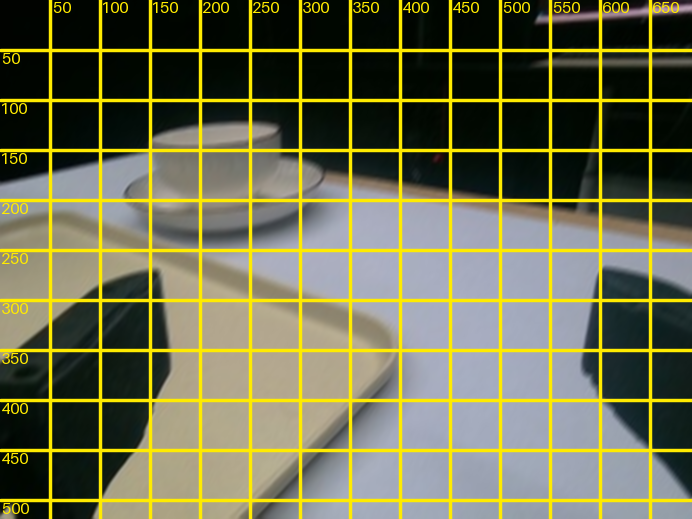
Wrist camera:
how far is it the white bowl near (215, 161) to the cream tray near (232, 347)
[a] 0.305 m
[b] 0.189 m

b

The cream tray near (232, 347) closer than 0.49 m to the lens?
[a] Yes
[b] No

a

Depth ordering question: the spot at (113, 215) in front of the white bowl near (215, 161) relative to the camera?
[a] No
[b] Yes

a

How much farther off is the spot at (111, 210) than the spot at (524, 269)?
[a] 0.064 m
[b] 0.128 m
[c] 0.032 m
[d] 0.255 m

b

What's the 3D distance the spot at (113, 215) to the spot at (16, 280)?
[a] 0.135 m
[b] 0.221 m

a

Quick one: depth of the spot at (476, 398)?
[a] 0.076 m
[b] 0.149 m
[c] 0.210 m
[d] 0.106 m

c

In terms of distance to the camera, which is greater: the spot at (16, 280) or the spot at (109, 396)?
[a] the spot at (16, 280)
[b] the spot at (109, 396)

a

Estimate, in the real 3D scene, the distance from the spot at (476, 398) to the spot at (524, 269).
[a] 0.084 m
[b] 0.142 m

b

